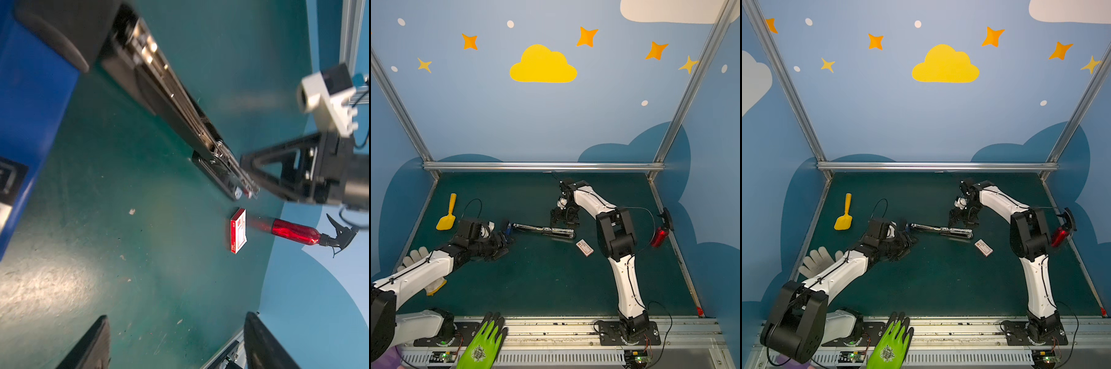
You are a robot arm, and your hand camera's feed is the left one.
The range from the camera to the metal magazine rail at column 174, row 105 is one hundred forty-seven millimetres.
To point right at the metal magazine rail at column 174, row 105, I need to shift one millimetre to the left and seventy-seven millimetres up.
